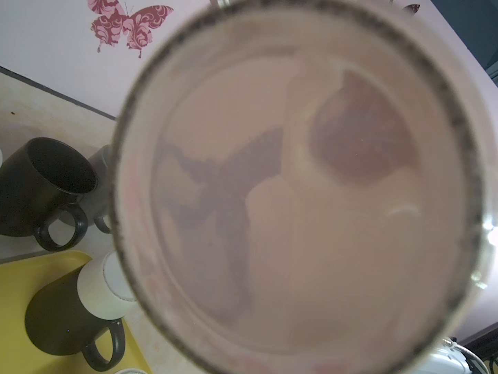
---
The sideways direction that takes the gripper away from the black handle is right.
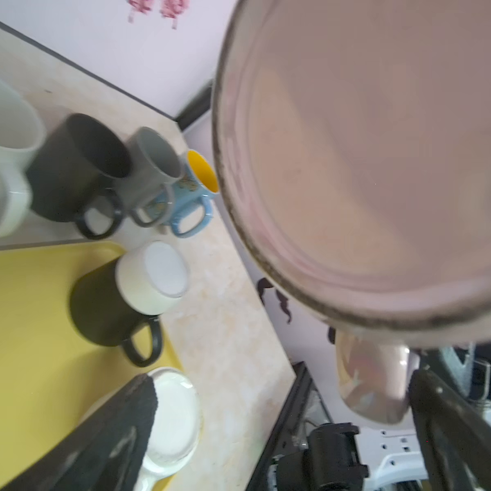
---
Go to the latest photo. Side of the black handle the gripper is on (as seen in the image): right
